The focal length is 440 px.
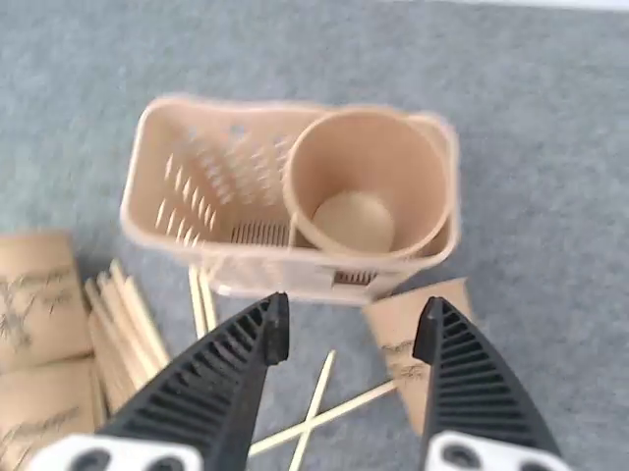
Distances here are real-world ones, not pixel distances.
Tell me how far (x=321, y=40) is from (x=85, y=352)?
1.086ft

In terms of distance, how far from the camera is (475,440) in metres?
0.077

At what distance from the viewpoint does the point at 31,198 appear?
36.5 centimetres

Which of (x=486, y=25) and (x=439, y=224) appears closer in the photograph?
(x=439, y=224)

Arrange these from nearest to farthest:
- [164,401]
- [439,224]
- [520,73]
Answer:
[164,401] < [439,224] < [520,73]

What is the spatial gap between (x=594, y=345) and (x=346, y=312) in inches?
7.42

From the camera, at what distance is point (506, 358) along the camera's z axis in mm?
333

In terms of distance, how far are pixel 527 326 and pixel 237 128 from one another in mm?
262

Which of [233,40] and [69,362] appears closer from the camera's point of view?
[69,362]

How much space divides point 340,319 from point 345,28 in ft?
0.906

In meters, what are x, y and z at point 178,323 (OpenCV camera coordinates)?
(-0.111, 0.066, 0.337)

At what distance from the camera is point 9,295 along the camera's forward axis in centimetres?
27.8

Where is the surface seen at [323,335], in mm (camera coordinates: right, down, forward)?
(-1, 75, 336)

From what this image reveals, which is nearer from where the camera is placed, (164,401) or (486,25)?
(164,401)

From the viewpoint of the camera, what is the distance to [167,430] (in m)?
0.080

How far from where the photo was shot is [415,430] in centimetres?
31.8

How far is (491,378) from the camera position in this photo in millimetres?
97

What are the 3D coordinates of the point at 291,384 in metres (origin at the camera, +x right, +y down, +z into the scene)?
(-0.024, 0.109, 0.325)

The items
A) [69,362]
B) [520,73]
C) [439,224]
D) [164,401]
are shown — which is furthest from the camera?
[520,73]

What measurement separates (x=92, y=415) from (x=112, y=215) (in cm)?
15.4

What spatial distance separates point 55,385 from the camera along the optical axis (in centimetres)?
26.6

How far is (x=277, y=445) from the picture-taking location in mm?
313

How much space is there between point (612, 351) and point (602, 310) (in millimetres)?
31
